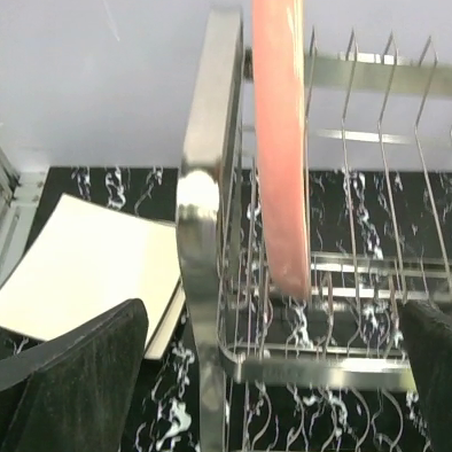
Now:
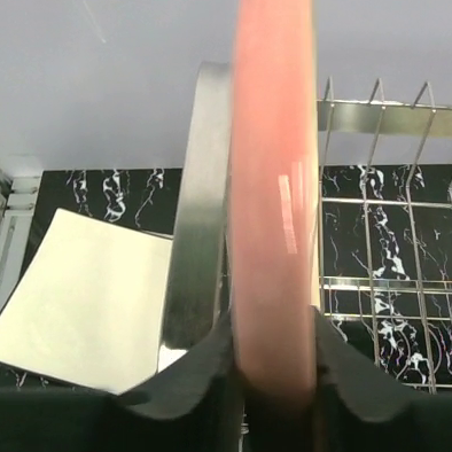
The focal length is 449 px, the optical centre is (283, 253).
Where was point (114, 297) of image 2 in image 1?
[112, 273]
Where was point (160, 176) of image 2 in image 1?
[159, 173]
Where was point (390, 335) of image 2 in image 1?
[372, 316]
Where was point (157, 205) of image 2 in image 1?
[155, 198]
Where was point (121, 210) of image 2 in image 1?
[121, 202]
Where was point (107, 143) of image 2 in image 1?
[112, 140]
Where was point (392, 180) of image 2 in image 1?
[373, 184]
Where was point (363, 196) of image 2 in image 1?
[346, 196]
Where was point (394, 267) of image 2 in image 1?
[374, 256]
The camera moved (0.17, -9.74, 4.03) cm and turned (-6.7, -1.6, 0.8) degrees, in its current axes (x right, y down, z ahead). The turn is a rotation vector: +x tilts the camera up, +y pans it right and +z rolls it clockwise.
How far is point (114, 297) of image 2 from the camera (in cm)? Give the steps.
Match in image 1: (112, 273)
Lens distortion: small
Without the rotation = (112, 273) rotated by (6.7, 1.6, -0.8) degrees = (126, 223)
Shift in y = 223 - 297 = -74 px
Pixels from centre = 223 - 253 = -30 px
Depth = (focal length * move down - pixels from centre * move ahead) / shift = (449 * (-9.74) - (-30) * 4.03) / (-74) = (-4373.26 - (-120.9)) / (-74) = -4252.36 / (-74) = 57.5 cm
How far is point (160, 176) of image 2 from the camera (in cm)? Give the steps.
Match in image 1: (159, 173)
Lens distortion: small
Without the rotation = (159, 173) rotated by (6.7, 1.6, -0.8) degrees = (168, 120)
Shift in y = 120 - 176 = -56 px
Pixels from centre = 120 - 253 = -133 px
Depth = (focal length * move down - pixels from centre * move ahead) / shift = (449 * (-9.74) - (-133) * 4.03) / (-56) = (-4373.26 - (-535.99)) / (-56) = -3837.27 / (-56) = 68.5 cm
